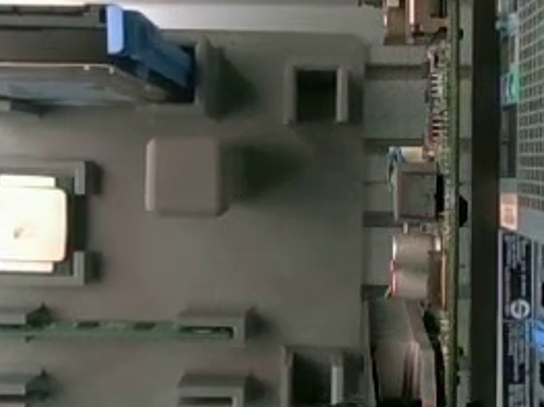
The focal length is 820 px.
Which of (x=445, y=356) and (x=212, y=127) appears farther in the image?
(x=212, y=127)

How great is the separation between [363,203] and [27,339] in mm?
186

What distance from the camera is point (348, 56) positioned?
0.43 m

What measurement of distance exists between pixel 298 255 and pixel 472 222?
3.73 inches

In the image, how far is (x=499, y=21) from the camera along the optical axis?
408 mm

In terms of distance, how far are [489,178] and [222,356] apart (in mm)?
171

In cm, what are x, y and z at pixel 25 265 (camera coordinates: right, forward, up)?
(-12.5, 43.7, -3.2)

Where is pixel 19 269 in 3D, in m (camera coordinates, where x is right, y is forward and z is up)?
(-0.128, 0.438, -0.034)

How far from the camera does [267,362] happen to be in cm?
44.5

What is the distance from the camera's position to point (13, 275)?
44.0 centimetres

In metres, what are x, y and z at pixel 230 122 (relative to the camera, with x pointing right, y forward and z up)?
(-0.021, 0.441, 0.043)

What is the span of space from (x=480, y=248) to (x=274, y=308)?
11.6 cm

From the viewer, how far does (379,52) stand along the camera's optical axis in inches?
17.23

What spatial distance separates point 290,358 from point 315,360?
1.6cm

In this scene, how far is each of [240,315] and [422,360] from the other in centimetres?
29.3

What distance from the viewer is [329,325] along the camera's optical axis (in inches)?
17.40

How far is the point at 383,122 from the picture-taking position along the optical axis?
440mm

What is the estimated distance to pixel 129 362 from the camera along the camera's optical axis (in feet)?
1.48

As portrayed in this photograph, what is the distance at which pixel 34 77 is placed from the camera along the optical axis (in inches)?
12.42
